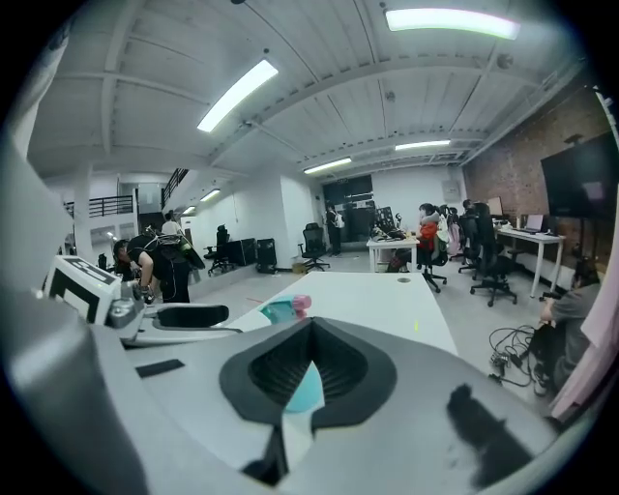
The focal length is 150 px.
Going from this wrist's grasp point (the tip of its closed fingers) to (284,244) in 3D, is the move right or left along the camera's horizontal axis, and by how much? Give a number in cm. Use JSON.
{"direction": "left", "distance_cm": 73.0}

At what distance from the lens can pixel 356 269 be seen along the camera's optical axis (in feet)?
11.246

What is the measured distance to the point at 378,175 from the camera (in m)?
4.559

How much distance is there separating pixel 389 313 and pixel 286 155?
410.1cm

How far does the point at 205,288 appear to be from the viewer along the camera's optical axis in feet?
8.989

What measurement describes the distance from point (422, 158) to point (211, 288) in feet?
22.526

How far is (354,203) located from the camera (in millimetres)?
5183

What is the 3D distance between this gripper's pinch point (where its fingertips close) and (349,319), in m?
0.377

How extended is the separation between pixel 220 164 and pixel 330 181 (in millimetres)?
3744

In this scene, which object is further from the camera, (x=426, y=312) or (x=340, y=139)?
(x=340, y=139)

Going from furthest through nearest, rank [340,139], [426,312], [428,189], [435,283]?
[428,189]
[340,139]
[435,283]
[426,312]

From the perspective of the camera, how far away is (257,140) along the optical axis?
2509 millimetres

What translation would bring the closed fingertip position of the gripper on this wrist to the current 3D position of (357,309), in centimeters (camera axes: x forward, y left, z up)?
(35.9, -15.8, -15.8)

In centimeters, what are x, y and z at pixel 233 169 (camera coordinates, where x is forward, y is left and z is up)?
(347.8, 221.8, 219.9)

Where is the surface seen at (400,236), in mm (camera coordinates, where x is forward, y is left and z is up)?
(1698, -1123, 153)

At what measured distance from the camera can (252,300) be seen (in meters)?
2.353

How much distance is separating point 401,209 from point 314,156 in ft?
10.809

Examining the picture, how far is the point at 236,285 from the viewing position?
3106 millimetres

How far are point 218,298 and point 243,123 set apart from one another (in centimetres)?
323.5

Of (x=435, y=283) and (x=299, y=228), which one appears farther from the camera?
(x=299, y=228)

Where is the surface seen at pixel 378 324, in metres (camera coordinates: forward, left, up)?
(0.375, -0.190, -0.221)

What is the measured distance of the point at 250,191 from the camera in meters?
3.912

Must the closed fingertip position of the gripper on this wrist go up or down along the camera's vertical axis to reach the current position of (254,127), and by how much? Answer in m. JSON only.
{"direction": "up", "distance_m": 2.125}

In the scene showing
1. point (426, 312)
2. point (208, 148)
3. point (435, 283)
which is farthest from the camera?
point (208, 148)

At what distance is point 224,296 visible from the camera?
2.563 meters

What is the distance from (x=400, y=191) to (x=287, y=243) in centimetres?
408.0

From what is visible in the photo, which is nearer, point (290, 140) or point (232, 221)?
point (290, 140)
